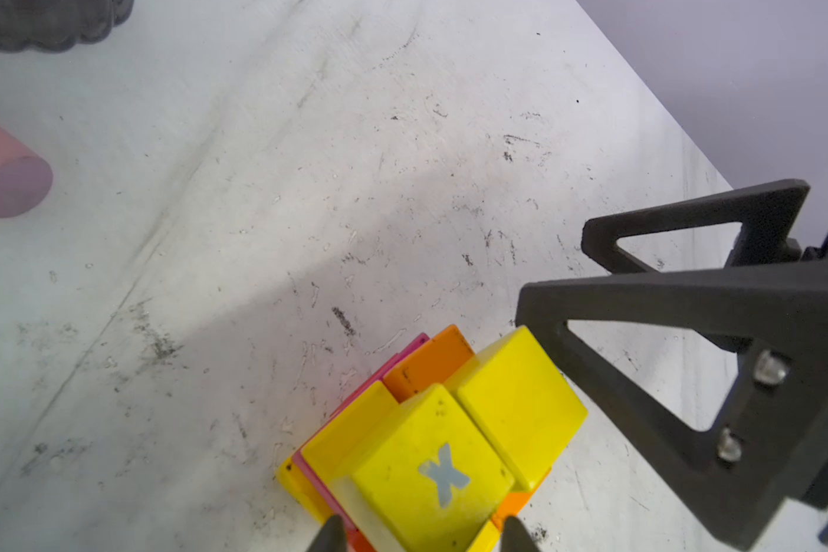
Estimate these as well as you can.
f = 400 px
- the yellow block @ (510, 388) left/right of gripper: Right.
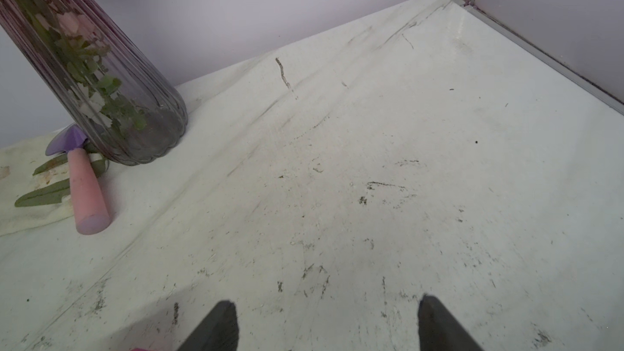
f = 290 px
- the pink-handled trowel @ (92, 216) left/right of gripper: Left.
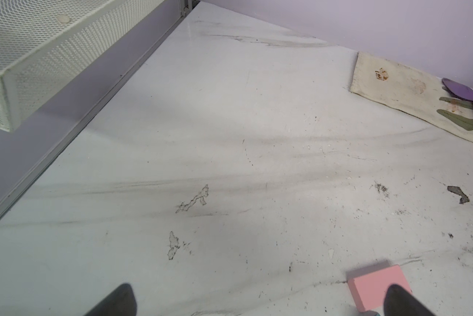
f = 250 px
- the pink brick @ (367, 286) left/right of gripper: Right.
